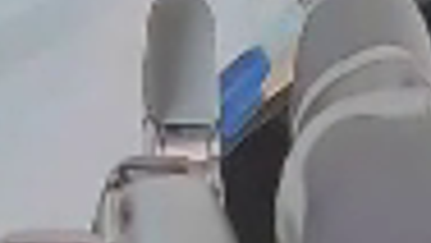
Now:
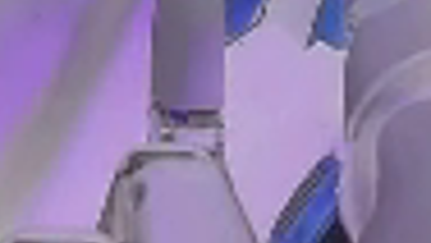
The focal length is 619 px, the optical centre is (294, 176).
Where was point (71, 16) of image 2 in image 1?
out of view
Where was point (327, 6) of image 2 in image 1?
out of view
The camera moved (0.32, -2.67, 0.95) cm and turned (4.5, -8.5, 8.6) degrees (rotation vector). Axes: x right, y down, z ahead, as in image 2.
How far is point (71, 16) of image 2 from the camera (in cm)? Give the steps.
In image 1: out of view, so can't triangulate
Depth by eye ≈ 11.5 cm
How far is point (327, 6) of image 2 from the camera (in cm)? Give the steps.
In image 1: out of view, so can't triangulate
Depth by eye ≈ 16.8 cm
